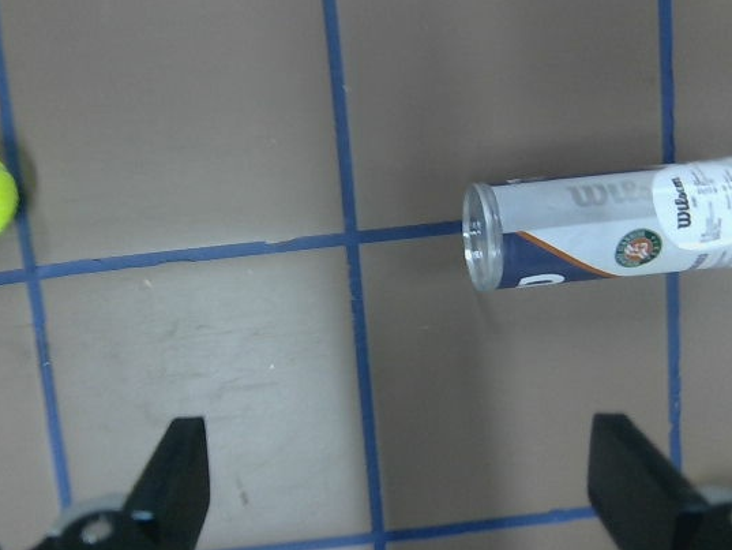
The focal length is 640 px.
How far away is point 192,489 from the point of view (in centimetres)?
13.0

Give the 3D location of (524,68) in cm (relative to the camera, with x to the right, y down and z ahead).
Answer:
(11.4, -14.9, 46.4)

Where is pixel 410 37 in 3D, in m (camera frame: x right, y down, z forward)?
(0.032, -0.170, 0.457)

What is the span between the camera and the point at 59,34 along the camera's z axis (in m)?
0.45

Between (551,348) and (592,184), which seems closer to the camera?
(592,184)

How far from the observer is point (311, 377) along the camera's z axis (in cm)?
48.5

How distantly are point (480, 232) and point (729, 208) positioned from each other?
0.514 ft

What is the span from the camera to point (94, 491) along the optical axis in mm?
489

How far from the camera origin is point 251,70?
1.491ft

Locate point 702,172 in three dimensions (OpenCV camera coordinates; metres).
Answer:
(0.219, -0.067, 0.419)

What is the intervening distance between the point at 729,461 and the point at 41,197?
0.57m

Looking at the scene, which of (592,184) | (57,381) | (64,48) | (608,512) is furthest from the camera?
(57,381)

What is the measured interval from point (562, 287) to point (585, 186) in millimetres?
97

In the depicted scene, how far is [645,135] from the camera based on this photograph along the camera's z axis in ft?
1.56

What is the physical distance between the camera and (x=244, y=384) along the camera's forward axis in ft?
1.59

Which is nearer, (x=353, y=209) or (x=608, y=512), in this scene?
(x=608, y=512)

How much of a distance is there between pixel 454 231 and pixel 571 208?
0.309 feet

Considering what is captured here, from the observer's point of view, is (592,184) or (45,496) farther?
(45,496)

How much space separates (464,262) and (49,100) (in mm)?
322

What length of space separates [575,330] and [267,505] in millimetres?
274

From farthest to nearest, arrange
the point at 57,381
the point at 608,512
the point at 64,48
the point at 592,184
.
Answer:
the point at 57,381, the point at 64,48, the point at 592,184, the point at 608,512

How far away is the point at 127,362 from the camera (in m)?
0.48

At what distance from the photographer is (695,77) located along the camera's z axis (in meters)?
0.47
